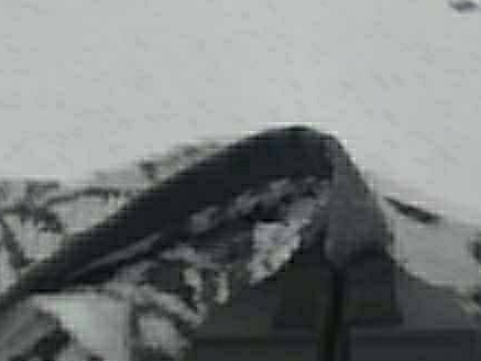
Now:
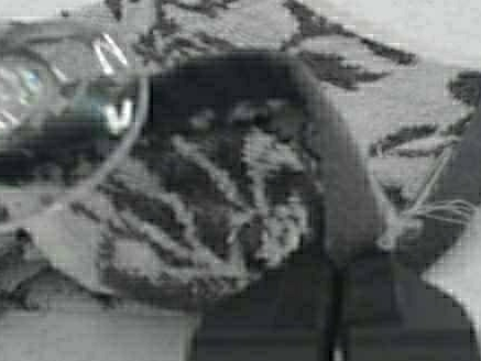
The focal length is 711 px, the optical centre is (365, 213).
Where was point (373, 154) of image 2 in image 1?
hidden
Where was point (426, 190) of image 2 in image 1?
hidden
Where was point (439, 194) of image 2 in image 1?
hidden
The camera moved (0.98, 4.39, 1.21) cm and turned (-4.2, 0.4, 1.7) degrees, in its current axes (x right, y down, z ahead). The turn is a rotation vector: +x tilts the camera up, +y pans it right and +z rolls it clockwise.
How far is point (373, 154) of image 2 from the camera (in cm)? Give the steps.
Same point in image 1: hidden, so can't triangulate
Estimated depth ≈ 28.3 cm
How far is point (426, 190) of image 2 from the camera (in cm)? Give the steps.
Same point in image 1: hidden, so can't triangulate
Estimated depth ≈ 27.2 cm
